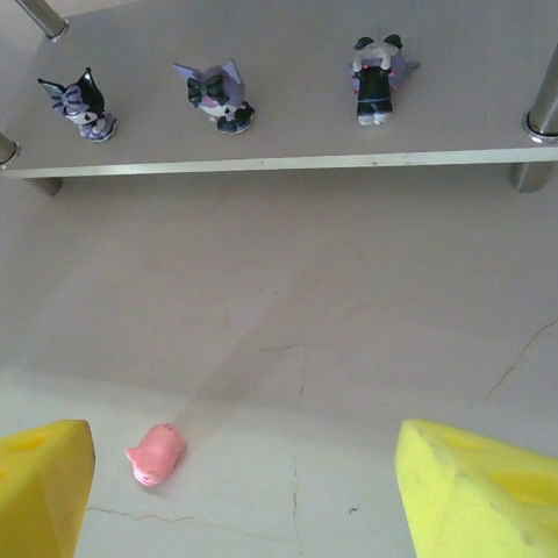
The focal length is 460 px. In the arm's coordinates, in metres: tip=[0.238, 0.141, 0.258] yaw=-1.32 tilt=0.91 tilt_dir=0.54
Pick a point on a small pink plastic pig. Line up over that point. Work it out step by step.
Small pink plastic pig: at (154, 458)
Where the gripper would land: (364, 460)
Gap right in the image ≈ -0.149 m
Gap up in the image ≈ 0.000 m
Image right, in the arm's axes = (cos(yaw), sin(yaw)) = (cos(-1.32), sin(-1.32)) = (0.248, -0.969)
Image up, in the arm's axes = (-sin(yaw), cos(yaw)) = (0.969, 0.248)
Move = gap right · image right + gap up · image up = -0.149 · (0.248, -0.969) + 0.000 · (0.969, 0.248) = (-0.037, 0.144) m
New position = tip + move = (0.238, 0.141) + (-0.037, 0.144) = (0.201, 0.285) m
Distance to move = √((-0.037)² + 0.144²) = 0.149 m
Lined up before the move (within 0.02 m)? 0.149 ≥ 0.02, so no
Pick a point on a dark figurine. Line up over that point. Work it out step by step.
Dark figurine: at (79, 101)
Where the gripper would land: (364, 460)
Gap right in the image ≈ -0.187 m
Gap up in the image ≈ 0.265 m
Image right, in the arm's axes = (cos(yaw), sin(yaw)) = (cos(-1.32), sin(-1.32)) = (0.248, -0.969)
Image up, in the arm's axes = (-sin(yaw), cos(yaw)) = (0.969, 0.248)
Move = gap right · image right + gap up · image up = -0.187 · (0.248, -0.969) + 0.265 · (0.969, 0.248) = (0.210, 0.247) m
New position = tip + move = (0.238, 0.141) + (0.210, 0.247) = (0.448, 0.388) m
Distance to move = √(0.210² + 0.247²) = 0.324 m
Lined up before the move (within 0.02 m)? 0.324 ≥ 0.02, so no
